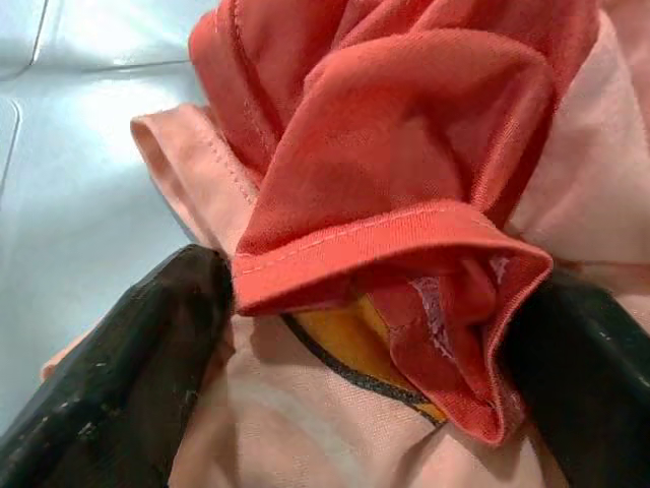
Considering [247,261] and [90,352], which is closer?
[90,352]

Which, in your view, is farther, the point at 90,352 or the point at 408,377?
the point at 408,377

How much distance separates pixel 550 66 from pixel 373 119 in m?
0.034

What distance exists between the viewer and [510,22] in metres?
0.076

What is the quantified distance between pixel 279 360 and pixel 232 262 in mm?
24

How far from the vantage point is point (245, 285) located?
0.260 ft

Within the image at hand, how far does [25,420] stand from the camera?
5.4cm

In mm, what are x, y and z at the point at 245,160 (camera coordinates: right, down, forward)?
(-20, -19, 101)

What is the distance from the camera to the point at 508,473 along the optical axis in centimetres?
8.8

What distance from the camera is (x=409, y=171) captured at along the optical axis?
0.268 ft

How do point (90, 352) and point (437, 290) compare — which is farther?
point (437, 290)

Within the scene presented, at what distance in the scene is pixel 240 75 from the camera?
0.092m

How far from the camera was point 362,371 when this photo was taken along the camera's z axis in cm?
8.9

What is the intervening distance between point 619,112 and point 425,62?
0.036 metres

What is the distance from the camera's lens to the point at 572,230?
0.082m

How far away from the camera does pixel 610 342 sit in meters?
0.064

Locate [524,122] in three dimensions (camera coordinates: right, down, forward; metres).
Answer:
(0.037, -0.022, 0.078)

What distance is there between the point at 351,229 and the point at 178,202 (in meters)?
0.051

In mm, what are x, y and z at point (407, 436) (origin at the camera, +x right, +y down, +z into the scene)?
(16, 39, 82)

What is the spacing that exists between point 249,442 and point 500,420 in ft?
0.169
